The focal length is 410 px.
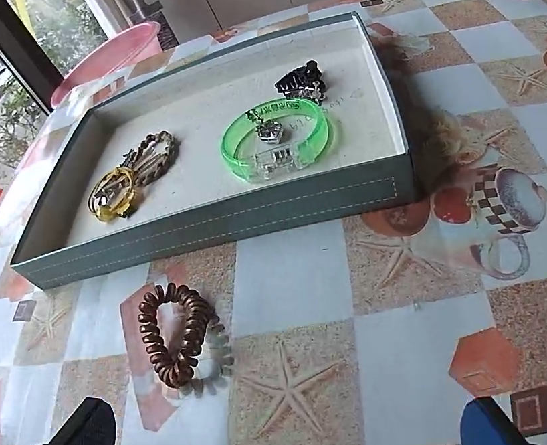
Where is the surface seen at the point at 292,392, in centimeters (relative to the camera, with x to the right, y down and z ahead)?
(0.8, 7.5, 17.3)

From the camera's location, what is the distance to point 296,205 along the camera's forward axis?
8.62 inches

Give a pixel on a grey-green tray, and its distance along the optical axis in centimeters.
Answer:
(231,230), 23.6 centimeters

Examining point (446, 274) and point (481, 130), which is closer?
point (446, 274)

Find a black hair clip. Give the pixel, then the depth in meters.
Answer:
(301, 83), 0.309 meters

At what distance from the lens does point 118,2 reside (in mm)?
1362

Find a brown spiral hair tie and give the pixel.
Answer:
(174, 337)

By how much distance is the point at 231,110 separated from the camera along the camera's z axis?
0.342 m

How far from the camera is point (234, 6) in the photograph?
1423 mm

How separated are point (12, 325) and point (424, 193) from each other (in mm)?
318

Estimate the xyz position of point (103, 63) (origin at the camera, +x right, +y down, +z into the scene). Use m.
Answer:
(-0.559, -0.544, 1.216)

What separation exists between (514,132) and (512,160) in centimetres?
2.7

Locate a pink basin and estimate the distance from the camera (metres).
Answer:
[111, 56], 1.213 metres

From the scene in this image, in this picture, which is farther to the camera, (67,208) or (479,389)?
(67,208)

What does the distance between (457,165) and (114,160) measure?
29.9cm

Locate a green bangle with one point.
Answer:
(278, 143)

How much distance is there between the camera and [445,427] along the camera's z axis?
0.453 ft

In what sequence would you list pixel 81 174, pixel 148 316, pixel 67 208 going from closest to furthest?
pixel 148 316 < pixel 67 208 < pixel 81 174

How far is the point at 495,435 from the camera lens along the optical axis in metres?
0.078

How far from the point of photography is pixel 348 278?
0.201 metres

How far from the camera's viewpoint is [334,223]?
22.7cm

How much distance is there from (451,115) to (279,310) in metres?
0.172
